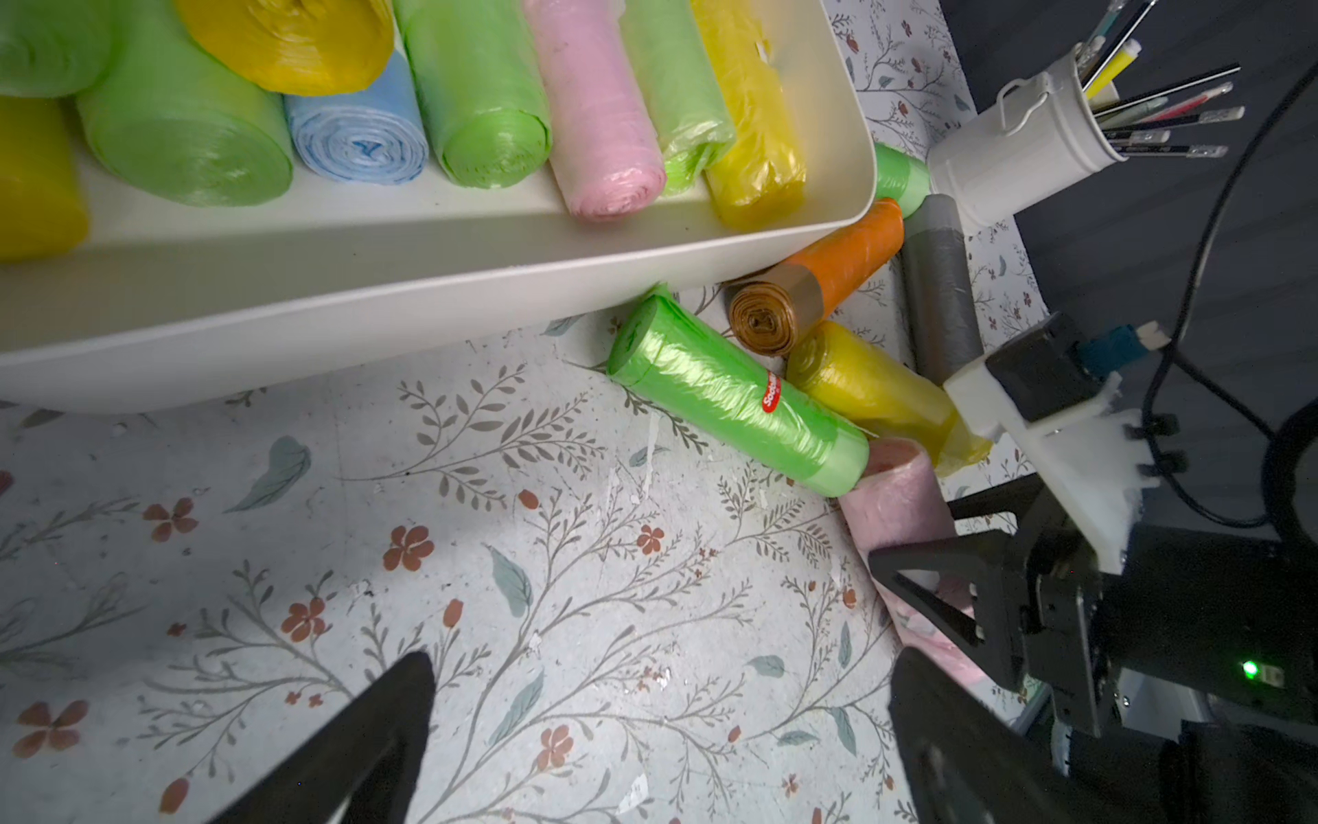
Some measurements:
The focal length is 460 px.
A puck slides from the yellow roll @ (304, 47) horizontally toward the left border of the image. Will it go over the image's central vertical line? no
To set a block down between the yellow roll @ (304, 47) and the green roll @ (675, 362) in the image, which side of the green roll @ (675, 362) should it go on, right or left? left
